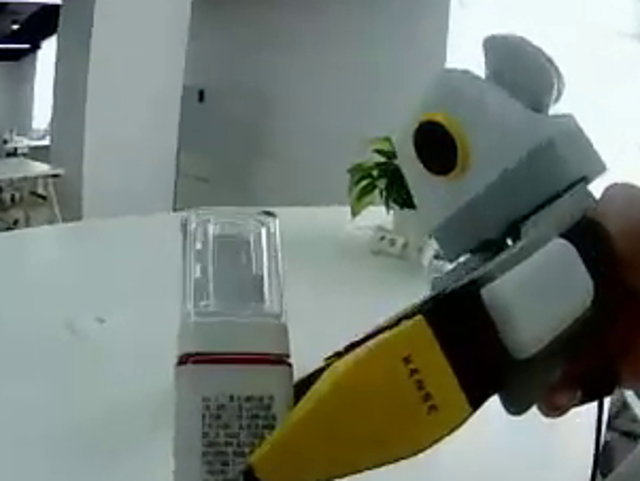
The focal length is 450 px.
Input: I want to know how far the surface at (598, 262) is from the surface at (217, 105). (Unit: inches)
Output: 141.7 in
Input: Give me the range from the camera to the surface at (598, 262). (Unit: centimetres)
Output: 12.3 cm
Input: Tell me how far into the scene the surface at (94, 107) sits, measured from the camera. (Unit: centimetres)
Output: 241.5 cm
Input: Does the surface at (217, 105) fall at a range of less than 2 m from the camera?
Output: No
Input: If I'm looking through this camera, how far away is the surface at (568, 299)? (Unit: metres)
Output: 0.104 m
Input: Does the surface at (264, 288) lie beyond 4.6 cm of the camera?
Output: Yes
